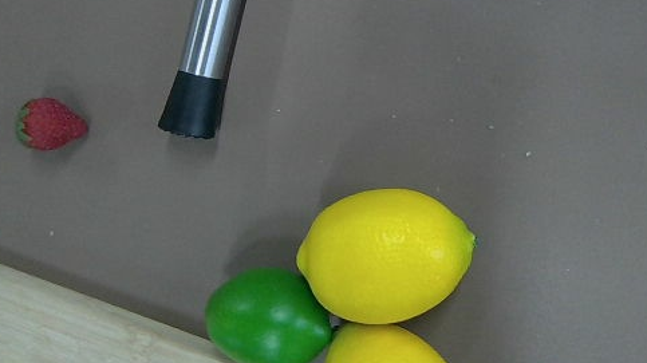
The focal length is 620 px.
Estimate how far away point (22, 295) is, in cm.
38.1
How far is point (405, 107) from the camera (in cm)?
35.4
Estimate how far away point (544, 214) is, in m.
0.341
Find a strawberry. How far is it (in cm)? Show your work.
Location: (46, 125)
Opposite edges: (52, 98), (52, 149)
Size in the image = 149 − 98 = 51 px
True size ≈ 3.0 cm
Distance from the camera = focal length × true size ÷ size in the image = 620 × 3.0 ÷ 51 = 36.5 cm
